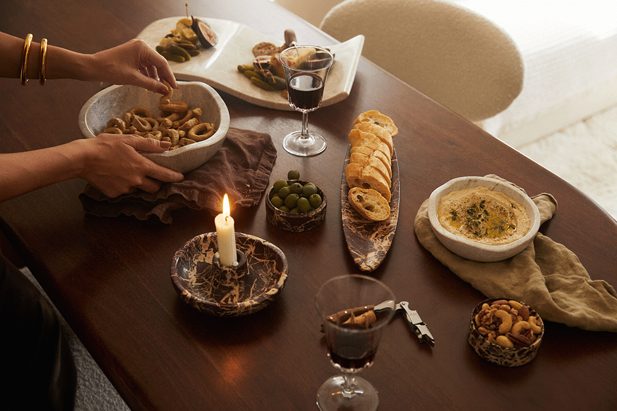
The marble oval serving tray at 240,53 is at a depth of 143.0 cm.
Relative to the camera, the marble bowl at 151,101 sits at a depth of 121.6 cm.
From where the picture was taken, the wine glass at 305,93 is about 114.3 cm away.
The marble oval serving tray at 240,53 and the marble candle holder at 229,279 are 62.8 cm apart.
Measured in 3D, the distance from the spot at 601,262 to the brown linen napkin at 201,181 is 59.9 cm.
The distance from the camera to the spot at 517,71 exceeds that to the marble candle holder at 229,279 by 50.3 cm.
The brown linen napkin at 201,181 sits 109.2 cm from the camera.
